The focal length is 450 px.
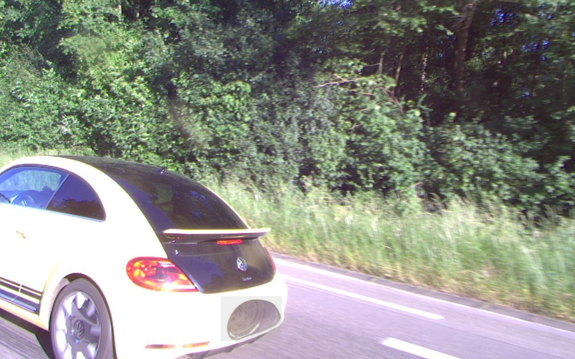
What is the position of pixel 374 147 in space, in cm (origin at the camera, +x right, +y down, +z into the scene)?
(229, -82, 1177)

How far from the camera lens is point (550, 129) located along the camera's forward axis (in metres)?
11.4

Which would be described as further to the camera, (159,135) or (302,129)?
(159,135)

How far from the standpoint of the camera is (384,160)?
11834 millimetres

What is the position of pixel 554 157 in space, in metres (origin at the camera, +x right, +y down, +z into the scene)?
(6.30, -0.49, 10.57)

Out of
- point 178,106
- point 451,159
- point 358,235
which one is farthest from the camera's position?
point 178,106

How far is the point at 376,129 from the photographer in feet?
40.2

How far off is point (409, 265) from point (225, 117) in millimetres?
7705

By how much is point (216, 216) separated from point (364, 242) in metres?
5.92

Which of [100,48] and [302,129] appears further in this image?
[100,48]

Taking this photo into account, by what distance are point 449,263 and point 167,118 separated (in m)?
10.2

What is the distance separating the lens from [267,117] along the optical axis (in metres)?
13.2

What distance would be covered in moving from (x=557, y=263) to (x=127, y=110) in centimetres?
1393

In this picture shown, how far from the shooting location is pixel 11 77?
22.0 meters

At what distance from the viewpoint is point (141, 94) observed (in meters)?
15.9

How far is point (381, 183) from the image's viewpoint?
1310cm

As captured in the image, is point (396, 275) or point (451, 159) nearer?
point (396, 275)

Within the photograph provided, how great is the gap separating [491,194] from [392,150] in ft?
8.37

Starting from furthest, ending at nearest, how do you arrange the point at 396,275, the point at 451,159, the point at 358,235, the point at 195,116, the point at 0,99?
the point at 0,99, the point at 195,116, the point at 451,159, the point at 358,235, the point at 396,275

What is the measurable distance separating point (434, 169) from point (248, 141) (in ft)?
17.1

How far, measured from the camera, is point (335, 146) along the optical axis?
12297mm

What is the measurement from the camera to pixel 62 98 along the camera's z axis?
20.1 metres

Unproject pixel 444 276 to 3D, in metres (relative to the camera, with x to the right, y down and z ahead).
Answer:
(2.64, 1.57, 7.53)
